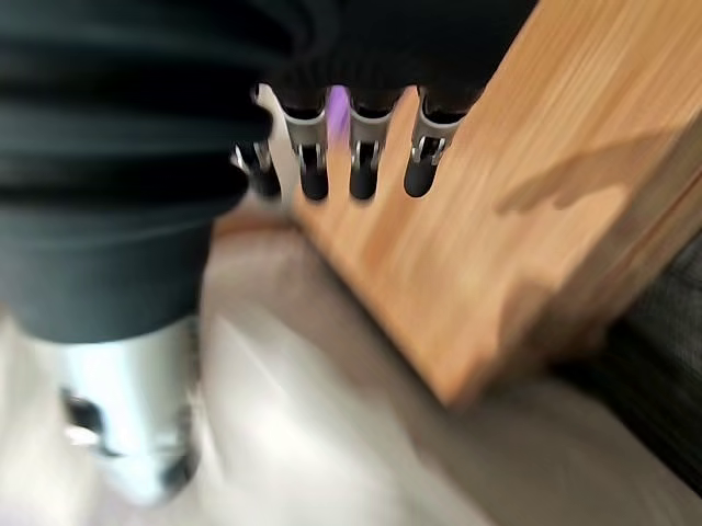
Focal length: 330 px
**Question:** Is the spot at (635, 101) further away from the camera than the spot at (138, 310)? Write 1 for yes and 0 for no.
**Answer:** 1

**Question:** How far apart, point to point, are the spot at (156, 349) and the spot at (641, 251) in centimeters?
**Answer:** 29.1 centimeters

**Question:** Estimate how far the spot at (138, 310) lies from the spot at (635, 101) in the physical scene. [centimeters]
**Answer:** 24.5 centimeters

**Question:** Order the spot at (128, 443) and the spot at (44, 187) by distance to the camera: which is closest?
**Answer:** The spot at (44, 187)

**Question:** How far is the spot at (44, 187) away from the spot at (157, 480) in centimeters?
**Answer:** 17.9 centimeters

